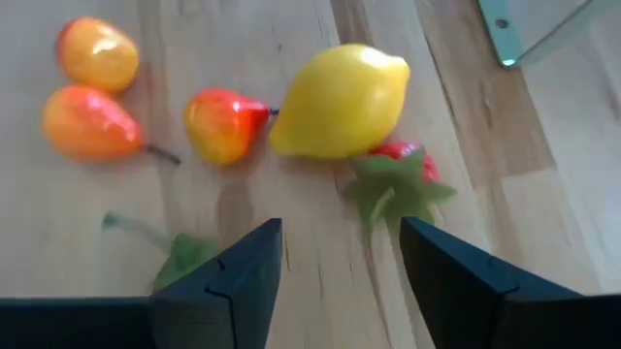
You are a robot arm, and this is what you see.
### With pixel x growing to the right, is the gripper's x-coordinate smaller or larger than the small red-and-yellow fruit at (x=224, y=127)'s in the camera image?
larger

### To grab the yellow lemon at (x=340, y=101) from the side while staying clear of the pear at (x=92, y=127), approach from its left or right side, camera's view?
right

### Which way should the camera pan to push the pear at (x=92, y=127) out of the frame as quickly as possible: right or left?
right

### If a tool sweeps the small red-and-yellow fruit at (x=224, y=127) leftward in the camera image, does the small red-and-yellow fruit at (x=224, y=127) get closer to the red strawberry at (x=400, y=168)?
no

